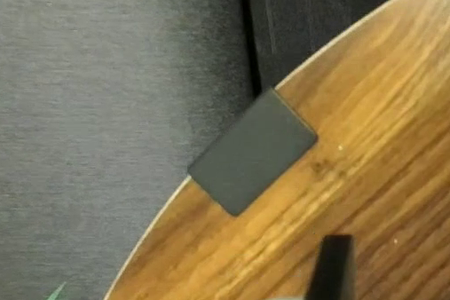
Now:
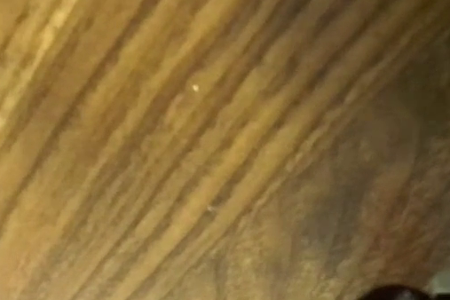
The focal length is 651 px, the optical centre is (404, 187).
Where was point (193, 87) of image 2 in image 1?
[394, 240]
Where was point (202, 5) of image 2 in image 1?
[413, 193]
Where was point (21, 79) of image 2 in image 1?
[286, 232]
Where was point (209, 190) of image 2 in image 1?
out of view
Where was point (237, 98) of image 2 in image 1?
[420, 248]
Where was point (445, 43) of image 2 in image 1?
out of view
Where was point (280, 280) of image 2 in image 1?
out of view
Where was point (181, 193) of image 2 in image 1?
out of view
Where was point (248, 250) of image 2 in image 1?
out of view
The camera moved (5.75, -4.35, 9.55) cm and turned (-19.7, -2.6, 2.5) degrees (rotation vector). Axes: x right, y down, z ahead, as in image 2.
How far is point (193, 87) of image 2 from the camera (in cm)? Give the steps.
Same point in image 1: (394, 240)
Lens distortion: small
With the camera's turn undone = (394, 240) rotated by (19.7, 2.6, -2.5) degrees = (421, 12)
Disparity in x = 421 - 193 = 228 px
Pixels from centre = 421 - 404 = 17 px
Depth = (focal length * move right - pixels from centre * move ahead) / disparity = (651 * 5.75 - 17 * 9.55) / 228 = (3743.25 - 162.35) / 228 = 3580.9 / 228 = 15.7 cm
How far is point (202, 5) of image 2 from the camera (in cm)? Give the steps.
Same point in image 1: (413, 193)
Lens distortion: small
With the camera's turn undone = (413, 193) rotated by (19.7, 2.6, -2.5) degrees = (439, -41)
Disparity in x = 439 - 202 = 237 px
Pixels from centre = 439 - 404 = 35 px
Depth = (focal length * move right - pixels from centre * move ahead) / disparity = (651 * 5.75 - 35 * 9.55) / 237 = (3743.25 - 334.25) / 237 = 3409 / 237 = 14.4 cm
